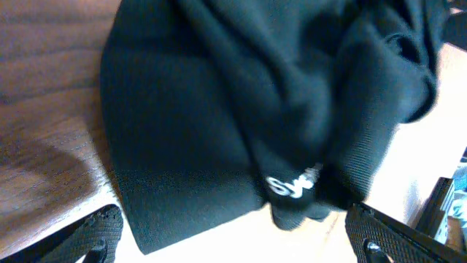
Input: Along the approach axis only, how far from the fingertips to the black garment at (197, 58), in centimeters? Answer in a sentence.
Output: To be level with the black garment at (197, 58), the gripper must still advance 5.6cm.
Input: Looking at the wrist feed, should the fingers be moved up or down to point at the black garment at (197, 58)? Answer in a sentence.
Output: Going by the hand-eye camera, the hand must shift toward the black garment at (197, 58) up.
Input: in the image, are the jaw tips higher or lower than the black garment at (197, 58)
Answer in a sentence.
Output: The jaw tips are lower in the image.
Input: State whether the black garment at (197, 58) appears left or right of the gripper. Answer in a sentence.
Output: To bring the tool in line with the black garment at (197, 58), nudge it left.
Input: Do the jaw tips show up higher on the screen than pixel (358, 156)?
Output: No.
